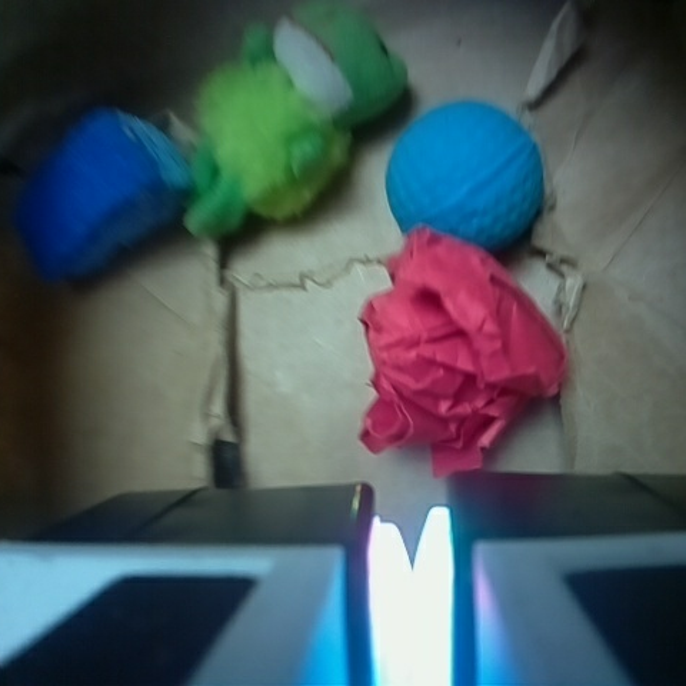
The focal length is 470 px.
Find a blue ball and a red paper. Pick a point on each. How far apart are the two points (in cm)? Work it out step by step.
Blue ball: pixel (463, 175), depth ≈ 11.2 cm
Red paper: pixel (463, 346), depth ≈ 10.5 cm
Offset in the image plane ≈ 4.1 cm
Depth offset = 11.2 - 10.5 = 0.7 cm
Straight-line distance = √(offset in the image plane² + depth offset²) = √(4.1² + 0.7²) = 4.2 cm
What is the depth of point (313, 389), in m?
0.150
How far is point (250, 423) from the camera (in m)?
0.152
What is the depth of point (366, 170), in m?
0.151
